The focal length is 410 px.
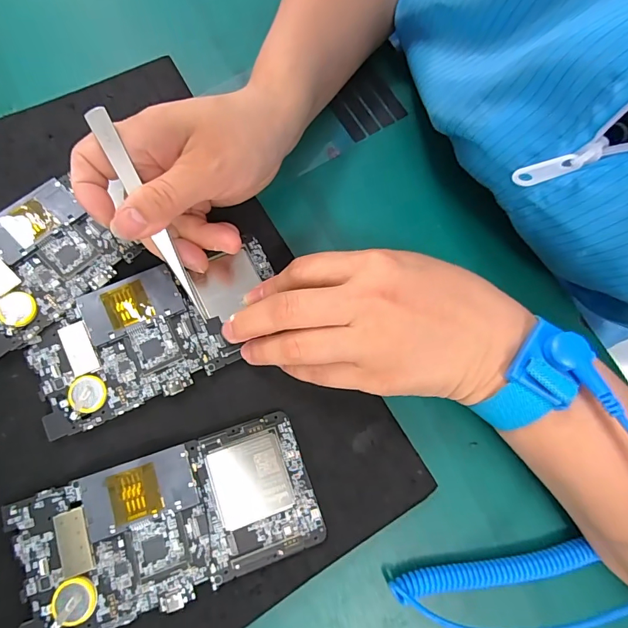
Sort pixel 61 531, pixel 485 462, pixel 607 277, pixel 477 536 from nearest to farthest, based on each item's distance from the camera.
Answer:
1. pixel 61 531
2. pixel 607 277
3. pixel 477 536
4. pixel 485 462

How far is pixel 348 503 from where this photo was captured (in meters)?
0.239

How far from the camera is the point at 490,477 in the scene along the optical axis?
0.287 metres

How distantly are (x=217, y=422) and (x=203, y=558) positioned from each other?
0.069m

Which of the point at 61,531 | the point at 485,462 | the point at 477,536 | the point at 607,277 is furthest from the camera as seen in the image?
the point at 485,462

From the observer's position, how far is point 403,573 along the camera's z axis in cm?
24.5

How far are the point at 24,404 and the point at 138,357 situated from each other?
0.220ft

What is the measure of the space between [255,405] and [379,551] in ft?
0.373

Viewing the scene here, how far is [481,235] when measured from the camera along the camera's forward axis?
11.33 inches

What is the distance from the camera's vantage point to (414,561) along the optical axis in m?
0.252

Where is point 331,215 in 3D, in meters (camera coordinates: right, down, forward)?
(0.009, -0.068, 0.288)

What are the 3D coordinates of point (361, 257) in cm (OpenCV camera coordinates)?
(2.2, -2.9, 21.4)

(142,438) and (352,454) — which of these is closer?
(142,438)

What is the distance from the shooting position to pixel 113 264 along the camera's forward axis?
0.237 meters

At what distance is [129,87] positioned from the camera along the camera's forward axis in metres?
0.280

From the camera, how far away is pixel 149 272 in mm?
237

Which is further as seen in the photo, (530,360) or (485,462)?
(485,462)

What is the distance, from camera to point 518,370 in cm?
20.1

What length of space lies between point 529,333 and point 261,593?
0.188m

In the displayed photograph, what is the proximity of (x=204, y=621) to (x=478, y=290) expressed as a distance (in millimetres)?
215

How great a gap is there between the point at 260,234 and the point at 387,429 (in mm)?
145

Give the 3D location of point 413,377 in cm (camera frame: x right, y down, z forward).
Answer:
(4.6, 3.1, 21.2)

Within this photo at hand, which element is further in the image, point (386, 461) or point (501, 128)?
point (386, 461)
